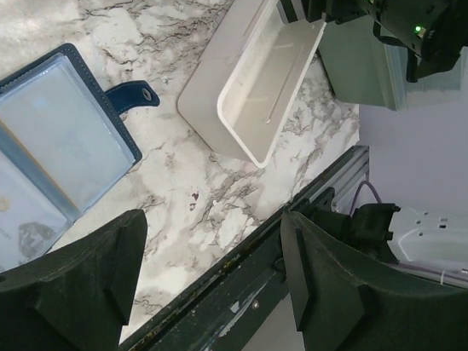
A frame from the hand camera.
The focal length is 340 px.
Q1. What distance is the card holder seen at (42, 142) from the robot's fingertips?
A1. 13.8 cm

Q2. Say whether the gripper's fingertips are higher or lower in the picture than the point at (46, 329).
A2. higher

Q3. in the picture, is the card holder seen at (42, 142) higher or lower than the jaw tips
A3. higher

